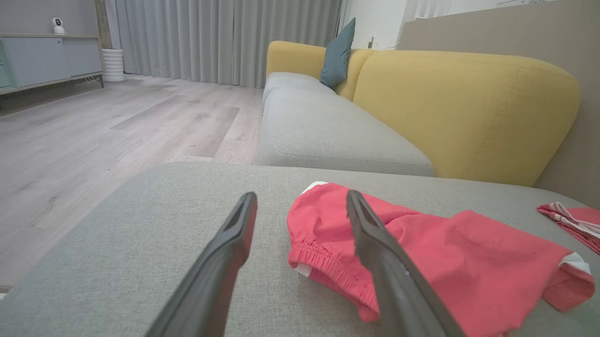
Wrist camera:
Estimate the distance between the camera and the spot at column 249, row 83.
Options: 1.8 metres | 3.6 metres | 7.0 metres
3.6 metres
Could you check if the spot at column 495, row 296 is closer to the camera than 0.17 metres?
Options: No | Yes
No
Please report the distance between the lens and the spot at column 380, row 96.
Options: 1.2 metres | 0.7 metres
1.2 metres
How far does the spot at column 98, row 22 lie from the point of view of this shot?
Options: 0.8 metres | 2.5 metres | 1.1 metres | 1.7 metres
2.5 metres
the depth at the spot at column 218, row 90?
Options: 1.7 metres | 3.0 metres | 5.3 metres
3.0 metres
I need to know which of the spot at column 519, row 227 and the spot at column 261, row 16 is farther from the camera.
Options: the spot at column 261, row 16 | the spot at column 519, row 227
the spot at column 261, row 16
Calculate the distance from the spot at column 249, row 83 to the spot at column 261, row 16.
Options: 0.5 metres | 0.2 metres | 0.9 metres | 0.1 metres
0.9 metres
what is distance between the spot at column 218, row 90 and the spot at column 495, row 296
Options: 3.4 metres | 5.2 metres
3.4 metres
